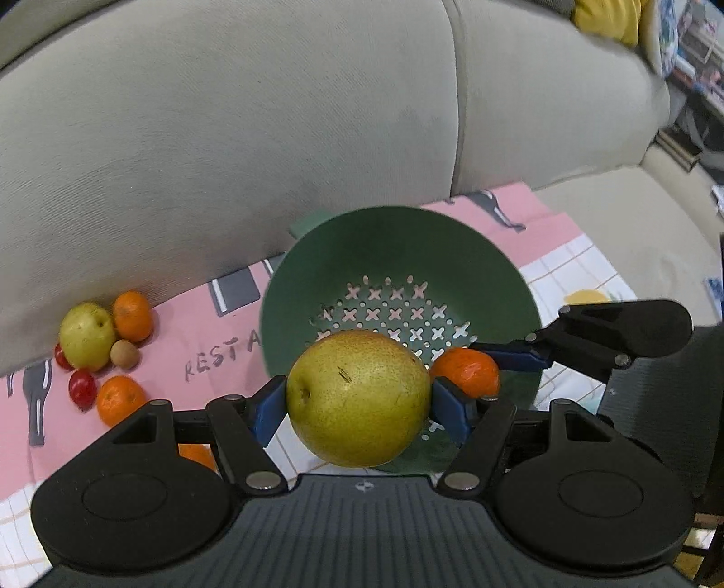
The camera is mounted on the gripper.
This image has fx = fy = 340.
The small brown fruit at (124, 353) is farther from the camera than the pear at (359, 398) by 0.123m.
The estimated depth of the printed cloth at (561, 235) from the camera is 0.354m.
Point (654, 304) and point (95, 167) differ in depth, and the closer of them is point (654, 304).
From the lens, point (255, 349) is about 0.268m away.
